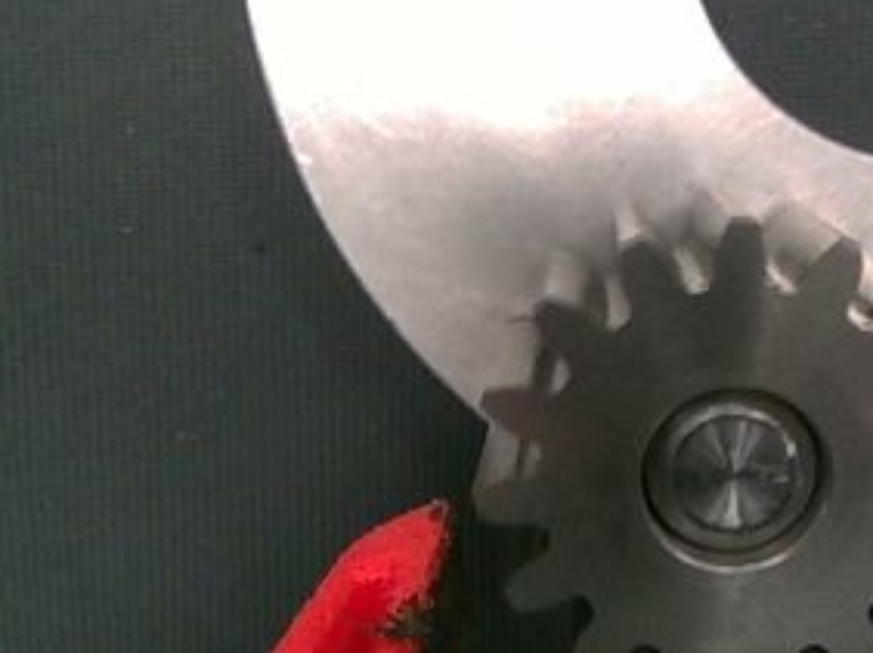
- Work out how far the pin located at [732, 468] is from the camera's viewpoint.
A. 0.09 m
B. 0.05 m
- A.
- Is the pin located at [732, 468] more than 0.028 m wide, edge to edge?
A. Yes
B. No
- B.
